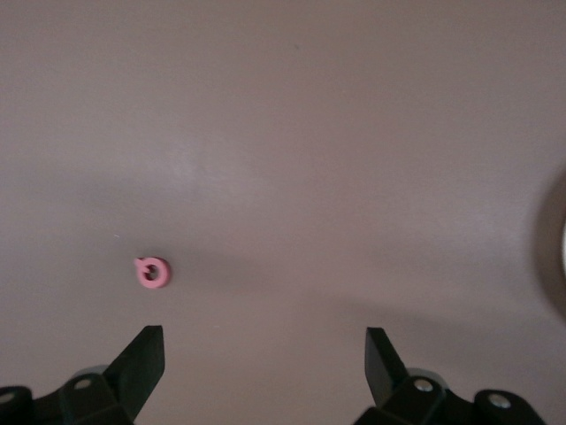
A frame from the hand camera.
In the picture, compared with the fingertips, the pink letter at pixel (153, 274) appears higher.
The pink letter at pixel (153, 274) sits 37 cm from the camera.
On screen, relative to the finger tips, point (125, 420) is lower.
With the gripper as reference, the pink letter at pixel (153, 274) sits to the left.
